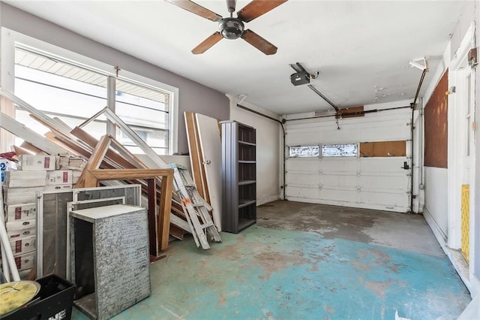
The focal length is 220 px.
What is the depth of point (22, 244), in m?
1.893
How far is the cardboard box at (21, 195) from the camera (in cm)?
190.0
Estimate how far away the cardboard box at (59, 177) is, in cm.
212.3
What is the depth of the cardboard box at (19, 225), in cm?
188.4
